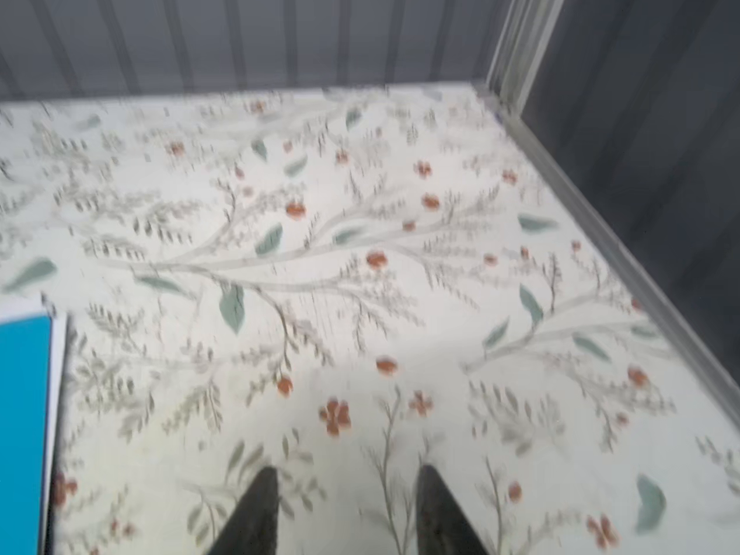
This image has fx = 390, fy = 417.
> How far does the spot at pixel <298, 78> lie from the point of view of this shot?
Approximately 0.436 m.
> How far does the spot at pixel <360, 25> lie from the point of view of this shot?
Approximately 0.411 m.
> How far does the spot at pixel <279, 453> lie from the point of view of this shot?
Approximately 0.190 m.
> How far does the spot at pixel <281, 402> lie from the point of view of this shot?
Approximately 0.204 m.
